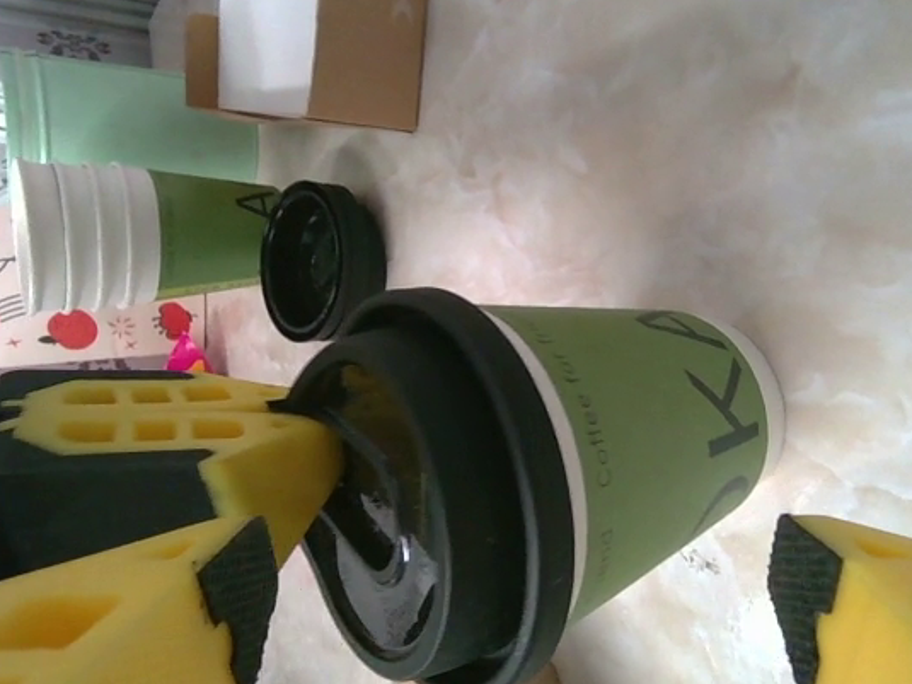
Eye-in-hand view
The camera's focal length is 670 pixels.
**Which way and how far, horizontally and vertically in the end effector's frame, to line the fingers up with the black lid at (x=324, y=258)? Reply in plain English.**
To line the gripper up with the black lid at (x=324, y=258) in its own frame, it should move 11.2 centimetres to the left and 7.6 centimetres down.

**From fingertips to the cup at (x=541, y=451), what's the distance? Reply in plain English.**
2.8 centimetres, roughly.

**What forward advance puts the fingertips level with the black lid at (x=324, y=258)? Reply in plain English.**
28.9 centimetres more.

